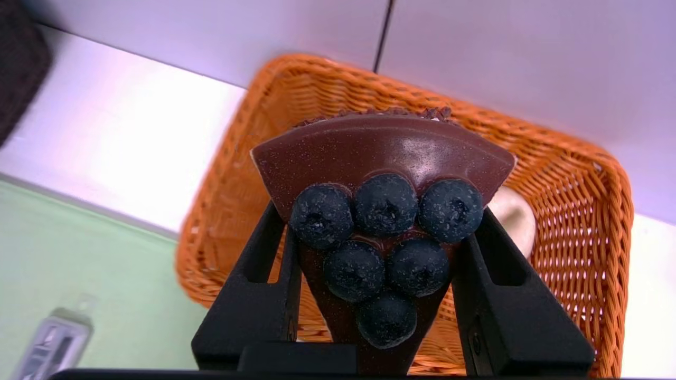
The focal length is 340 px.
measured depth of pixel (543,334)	2.9 in
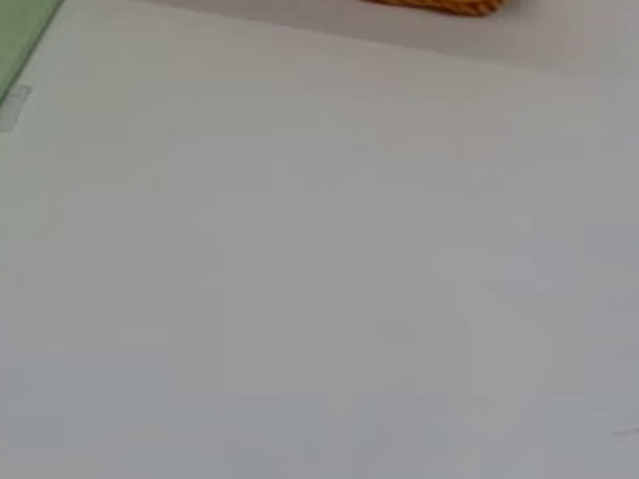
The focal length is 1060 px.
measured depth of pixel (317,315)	11.4 in
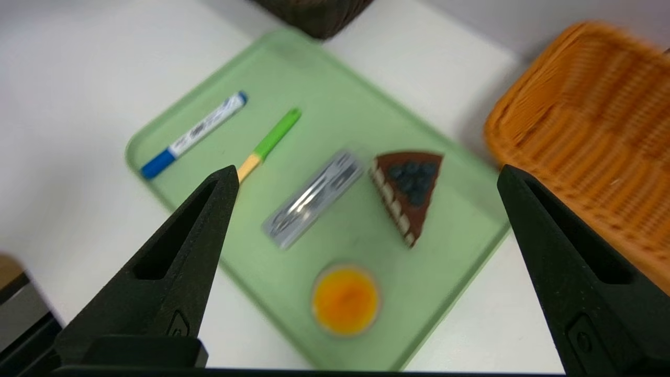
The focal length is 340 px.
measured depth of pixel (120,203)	14.7 in
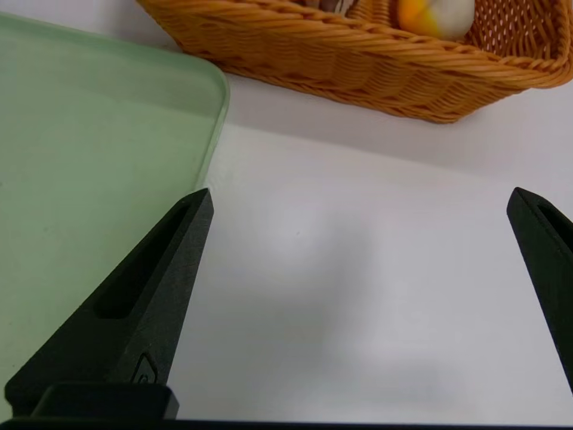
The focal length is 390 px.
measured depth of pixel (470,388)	8.4 in
